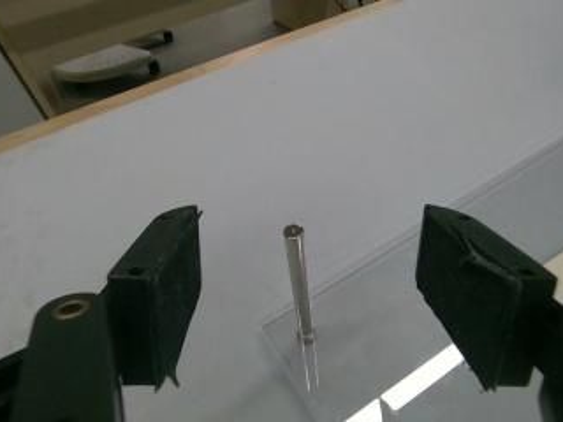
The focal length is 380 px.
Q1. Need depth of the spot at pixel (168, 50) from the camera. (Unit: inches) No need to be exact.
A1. 74

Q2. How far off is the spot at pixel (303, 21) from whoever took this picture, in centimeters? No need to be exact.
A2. 175

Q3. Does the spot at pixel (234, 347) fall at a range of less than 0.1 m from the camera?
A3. No.

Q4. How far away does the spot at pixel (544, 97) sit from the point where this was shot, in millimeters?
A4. 263

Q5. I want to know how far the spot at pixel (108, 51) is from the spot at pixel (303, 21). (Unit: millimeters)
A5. 880

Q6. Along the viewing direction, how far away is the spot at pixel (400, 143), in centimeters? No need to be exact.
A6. 25

